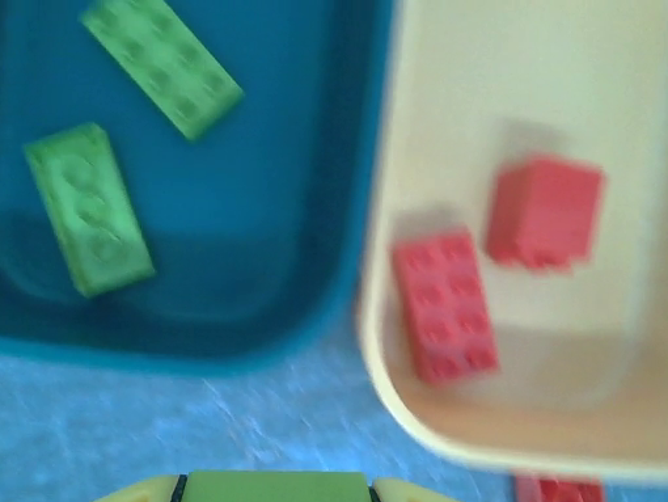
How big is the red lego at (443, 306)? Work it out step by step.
Real span ≈ 6.3 cm
Edge pixels: (428, 237), (460, 377)
Span in pixels = √((460 − 428)² + (377 − 237)²) = 144 px
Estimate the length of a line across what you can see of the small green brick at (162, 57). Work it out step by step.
Real span ≈ 3.1 cm
Edge pixels: (136, 81), (190, 32)
Span in pixels = √((190 − 136)² + (81 − 32)²) = 73 px
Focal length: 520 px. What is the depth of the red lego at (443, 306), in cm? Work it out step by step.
Depth = focal length × real span / span in pixels = 520 × 6.3 / 144 = 22.8 cm
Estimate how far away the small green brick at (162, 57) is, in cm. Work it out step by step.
Depth = focal length × real span / span in pixels = 520 × 3.1 / 73 = 22.1 cm
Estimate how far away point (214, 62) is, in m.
0.217
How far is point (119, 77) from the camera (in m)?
0.224
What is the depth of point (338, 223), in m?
0.188
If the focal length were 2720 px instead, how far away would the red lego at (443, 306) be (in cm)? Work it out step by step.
Depth = focal length × real span / span in pixels = 2720 × 6.3 / 144 = 119.0 cm
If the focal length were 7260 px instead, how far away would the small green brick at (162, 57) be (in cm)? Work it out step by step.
Depth = focal length × real span / span in pixels = 7260 × 3.1 / 73 = 308.3 cm
